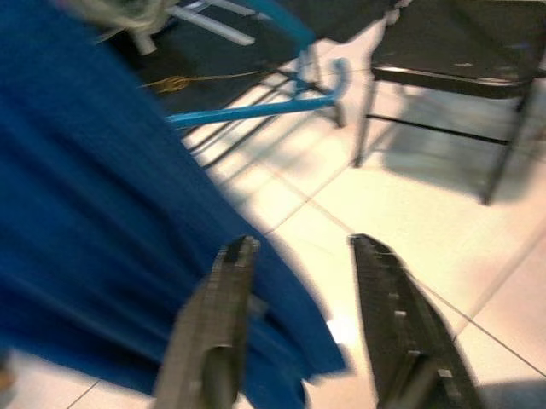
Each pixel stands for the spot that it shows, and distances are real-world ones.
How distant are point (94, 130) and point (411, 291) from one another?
0.296 ft

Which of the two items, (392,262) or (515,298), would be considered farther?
(515,298)

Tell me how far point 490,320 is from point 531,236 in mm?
260

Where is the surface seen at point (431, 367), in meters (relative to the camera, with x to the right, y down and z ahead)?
(0.032, 0.034, 0.070)

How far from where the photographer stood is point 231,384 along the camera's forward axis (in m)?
0.08

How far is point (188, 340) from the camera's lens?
7.3 centimetres

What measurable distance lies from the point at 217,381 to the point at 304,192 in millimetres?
1011

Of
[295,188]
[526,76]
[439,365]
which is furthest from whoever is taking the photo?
[295,188]

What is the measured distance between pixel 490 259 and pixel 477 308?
5.26 inches

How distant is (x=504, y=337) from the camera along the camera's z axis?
30.22 inches

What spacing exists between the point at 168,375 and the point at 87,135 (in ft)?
0.21

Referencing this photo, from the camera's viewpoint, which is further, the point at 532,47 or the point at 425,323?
the point at 532,47

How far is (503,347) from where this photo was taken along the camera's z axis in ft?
2.54

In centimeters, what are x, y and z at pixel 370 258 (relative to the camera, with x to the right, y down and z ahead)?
(2.6, 1.6, 9.5)

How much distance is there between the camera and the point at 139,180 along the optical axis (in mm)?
103

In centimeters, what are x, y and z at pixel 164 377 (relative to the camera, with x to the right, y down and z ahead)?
(-2.2, 3.6, 6.9)

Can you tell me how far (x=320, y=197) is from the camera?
1.05 m

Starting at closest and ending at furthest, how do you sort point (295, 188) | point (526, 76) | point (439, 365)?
point (439, 365)
point (526, 76)
point (295, 188)

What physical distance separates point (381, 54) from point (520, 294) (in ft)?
2.18

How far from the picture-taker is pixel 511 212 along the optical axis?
920 millimetres

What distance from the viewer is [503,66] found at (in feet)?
2.59

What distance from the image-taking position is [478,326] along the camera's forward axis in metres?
0.81
